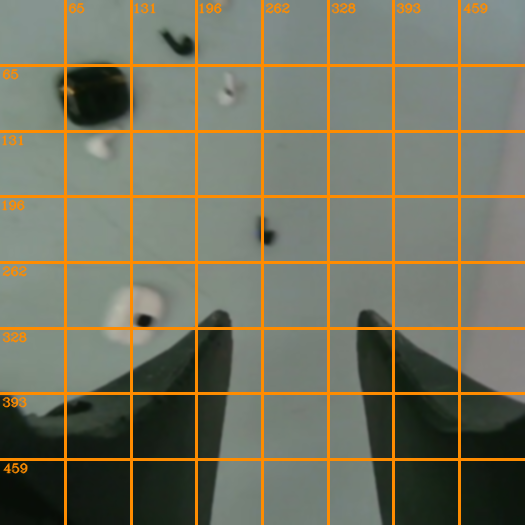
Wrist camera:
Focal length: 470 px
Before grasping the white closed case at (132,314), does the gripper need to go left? yes
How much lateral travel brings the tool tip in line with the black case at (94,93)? 15.2 cm to the left
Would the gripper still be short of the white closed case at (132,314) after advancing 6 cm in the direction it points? yes
